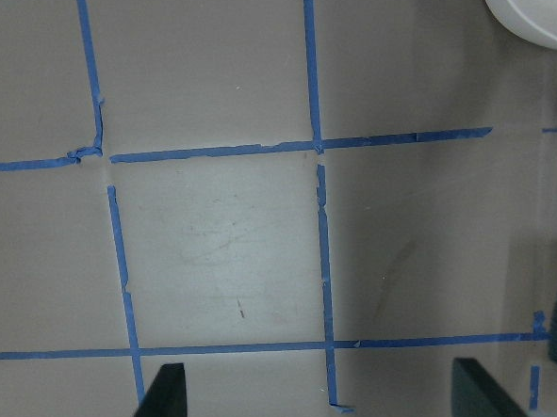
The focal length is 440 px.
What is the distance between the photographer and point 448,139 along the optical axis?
46.7 centimetres

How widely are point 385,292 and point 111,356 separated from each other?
0.348 meters

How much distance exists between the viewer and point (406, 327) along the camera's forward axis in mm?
511

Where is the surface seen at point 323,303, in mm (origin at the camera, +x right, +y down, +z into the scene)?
(53, 112, 513)

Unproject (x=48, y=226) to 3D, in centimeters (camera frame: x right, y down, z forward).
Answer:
(-27.2, 2.1, 51.9)

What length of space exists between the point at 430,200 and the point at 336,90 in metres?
0.158

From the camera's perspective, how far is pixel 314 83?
18.34 inches

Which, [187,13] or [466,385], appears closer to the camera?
[466,385]

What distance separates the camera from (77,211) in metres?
0.513

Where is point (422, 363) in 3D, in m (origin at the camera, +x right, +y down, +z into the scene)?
(0.172, 0.186, 0.518)

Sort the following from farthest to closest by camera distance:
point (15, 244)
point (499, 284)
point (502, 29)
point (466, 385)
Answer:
point (15, 244)
point (499, 284)
point (502, 29)
point (466, 385)

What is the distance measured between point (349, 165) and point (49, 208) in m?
0.351

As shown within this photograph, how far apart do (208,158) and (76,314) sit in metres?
0.258

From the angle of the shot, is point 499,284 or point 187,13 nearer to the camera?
point 187,13

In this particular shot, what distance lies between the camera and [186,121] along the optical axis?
1.588ft

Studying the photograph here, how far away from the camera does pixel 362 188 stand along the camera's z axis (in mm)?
484

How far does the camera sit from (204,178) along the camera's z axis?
1.624 ft

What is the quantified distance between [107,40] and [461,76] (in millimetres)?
376

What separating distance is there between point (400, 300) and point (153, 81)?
372mm

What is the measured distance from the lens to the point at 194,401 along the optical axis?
55.1cm

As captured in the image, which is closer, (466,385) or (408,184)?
(466,385)

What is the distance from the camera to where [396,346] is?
51.7 centimetres

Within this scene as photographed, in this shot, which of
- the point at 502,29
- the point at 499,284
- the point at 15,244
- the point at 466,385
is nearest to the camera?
the point at 466,385
